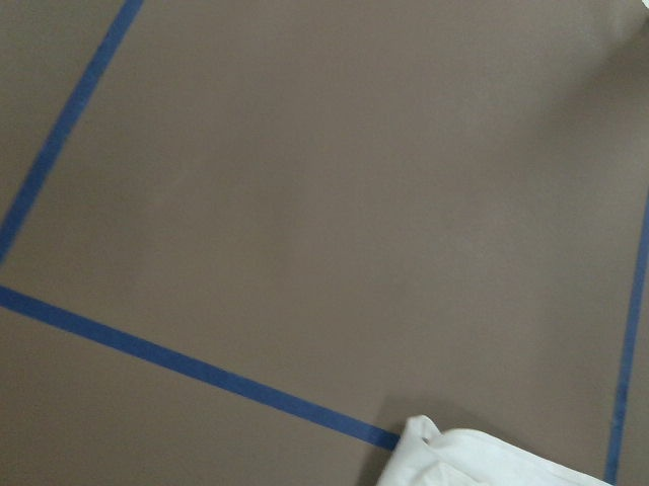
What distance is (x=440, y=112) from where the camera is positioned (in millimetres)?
359

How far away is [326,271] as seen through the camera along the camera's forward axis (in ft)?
1.024

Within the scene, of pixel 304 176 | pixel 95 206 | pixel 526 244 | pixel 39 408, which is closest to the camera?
pixel 39 408

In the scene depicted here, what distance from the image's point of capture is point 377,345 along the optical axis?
30.8 cm

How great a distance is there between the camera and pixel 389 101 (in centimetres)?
35.2

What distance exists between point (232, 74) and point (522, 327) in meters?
0.271

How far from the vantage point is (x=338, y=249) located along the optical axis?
317mm

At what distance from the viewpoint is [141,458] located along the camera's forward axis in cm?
26.6

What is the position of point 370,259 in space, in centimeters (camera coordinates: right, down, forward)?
(3.1, 0.9, 32.0)

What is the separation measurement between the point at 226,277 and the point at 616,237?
0.969 ft

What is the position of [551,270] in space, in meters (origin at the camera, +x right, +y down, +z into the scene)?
(0.166, 0.018, 0.346)

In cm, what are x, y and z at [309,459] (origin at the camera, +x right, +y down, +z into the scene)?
(-0.9, 12.9, 28.5)

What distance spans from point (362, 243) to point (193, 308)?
0.388 feet

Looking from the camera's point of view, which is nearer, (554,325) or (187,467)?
(187,467)

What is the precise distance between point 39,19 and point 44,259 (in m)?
0.164

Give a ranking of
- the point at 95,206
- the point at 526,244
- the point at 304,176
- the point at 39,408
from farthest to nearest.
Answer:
the point at 526,244
the point at 304,176
the point at 95,206
the point at 39,408

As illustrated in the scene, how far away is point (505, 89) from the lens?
0.375 m

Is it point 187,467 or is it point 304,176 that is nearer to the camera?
point 187,467

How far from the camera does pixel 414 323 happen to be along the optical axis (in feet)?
1.039

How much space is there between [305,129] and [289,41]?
7.1cm

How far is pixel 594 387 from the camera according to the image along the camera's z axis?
13.08 inches

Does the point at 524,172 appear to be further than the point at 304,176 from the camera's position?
Yes

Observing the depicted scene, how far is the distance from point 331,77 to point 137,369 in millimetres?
238
